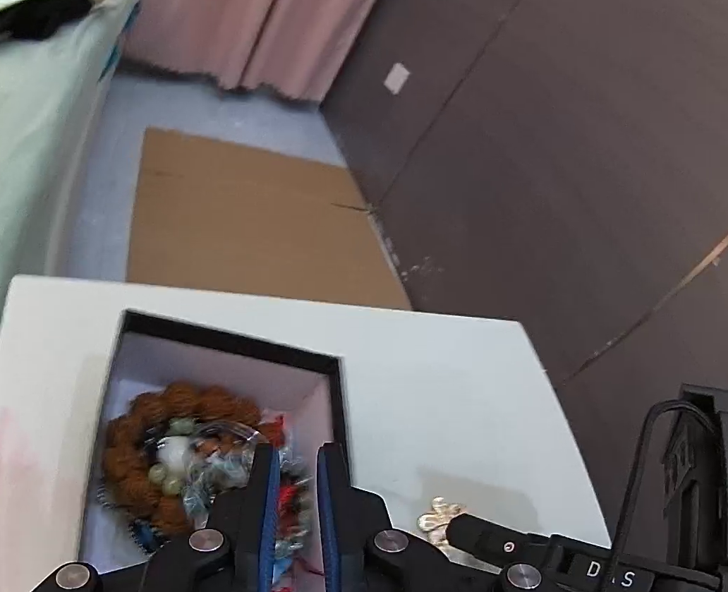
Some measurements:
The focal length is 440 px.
> What's the range from the camera to the surface at <563, 134>? Reply in plain English.
In this image, the depth of the surface at <563, 134> is roughly 78.2 cm.
> Depth estimate for the surface at <312, 417>, please. Reply in plain English.
As far as I can tell, the surface at <312, 417> is 21.0 cm from the camera.
> Is the separation between the surface at <260, 328> and the camera under 16 cm? Yes or no?
no
> is the camera less than 50 cm away from the surface at <435, 35>
Yes or no?
no
